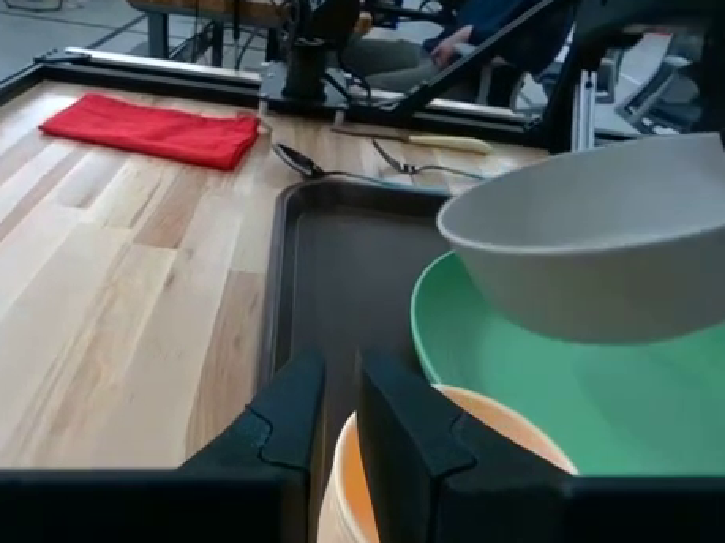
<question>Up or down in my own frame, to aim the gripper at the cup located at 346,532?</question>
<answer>For pointing at the cup located at 346,532, the required vertical shift in gripper coordinates is down.</answer>
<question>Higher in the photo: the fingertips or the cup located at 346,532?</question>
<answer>The fingertips are higher in the photo.</answer>
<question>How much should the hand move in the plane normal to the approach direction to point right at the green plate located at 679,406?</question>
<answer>You'd move 24 centimetres to the right and 13 centimetres down.</answer>
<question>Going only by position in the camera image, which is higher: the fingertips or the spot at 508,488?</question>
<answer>The fingertips are higher in the camera image.</answer>
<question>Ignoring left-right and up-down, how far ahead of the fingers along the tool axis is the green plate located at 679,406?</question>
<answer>19 centimetres or so.</answer>
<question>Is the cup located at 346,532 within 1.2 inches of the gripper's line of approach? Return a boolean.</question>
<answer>false</answer>
